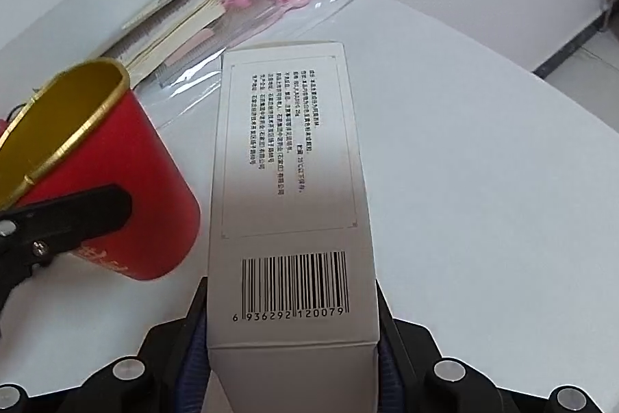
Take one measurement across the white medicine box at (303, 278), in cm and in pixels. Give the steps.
True size: about 4.1 cm
Edge pixels: (209, 278), (375, 278)
Apparent size = 375 - 209 = 166 px
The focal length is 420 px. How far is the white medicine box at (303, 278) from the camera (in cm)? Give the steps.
Distance from the camera = focal length * true size / apparent size = 420 * 4.1 / 166 = 10.4 cm
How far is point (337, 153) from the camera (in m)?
0.114
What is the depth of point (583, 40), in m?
1.160
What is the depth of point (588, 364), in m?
0.156
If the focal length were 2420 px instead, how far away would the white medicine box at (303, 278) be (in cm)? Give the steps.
Distance from the camera = focal length * true size / apparent size = 2420 * 4.1 / 166 = 59.8 cm
